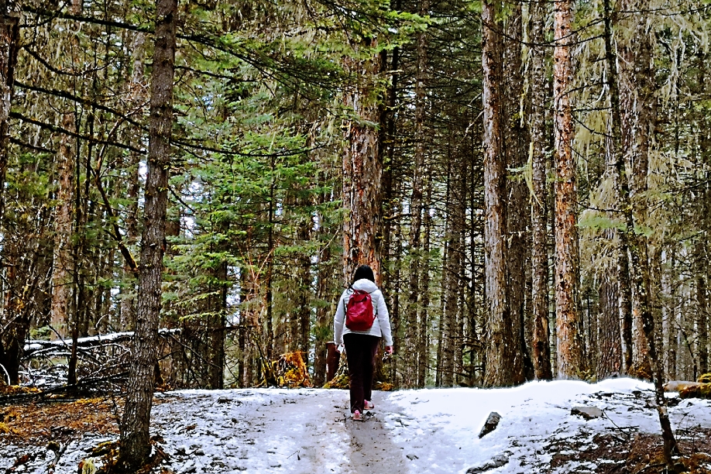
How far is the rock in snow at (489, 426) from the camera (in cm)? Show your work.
Edges: (495, 411), (481, 438)
Actual size ≈ 34.8 cm
Size in the image = √((495 - 481)² + (438 - 411)²) = 30 px
Focal length ≈ 580 px
Depth = focal length · actual size / size in the image = 580 · 34.8 / 30 = 672.8 cm
